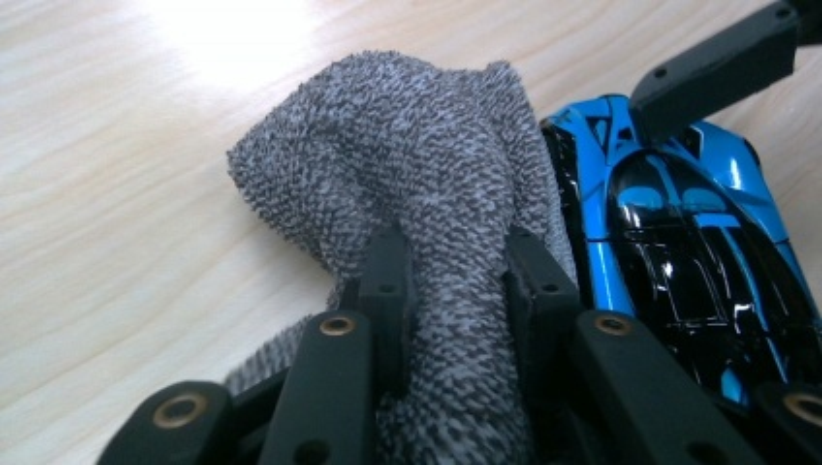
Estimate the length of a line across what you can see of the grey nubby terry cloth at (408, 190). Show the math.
Actual span ≈ 8.0 cm
Edge pixels: (341, 62), (525, 414)
Span in the image = sqrt((525 - 341)^2 + (414 - 62)^2) = 397 px
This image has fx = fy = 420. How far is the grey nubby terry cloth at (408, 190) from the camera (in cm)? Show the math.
Depth = focal length * actual span / span in the image = 420 * 8.0 / 397 = 8.5 cm
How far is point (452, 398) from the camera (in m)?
0.066
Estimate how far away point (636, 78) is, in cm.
17.9
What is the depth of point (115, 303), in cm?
11.6
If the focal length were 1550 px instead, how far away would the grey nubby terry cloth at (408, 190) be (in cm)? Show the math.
Depth = focal length * actual span / span in the image = 1550 * 8.0 / 397 = 31.2 cm
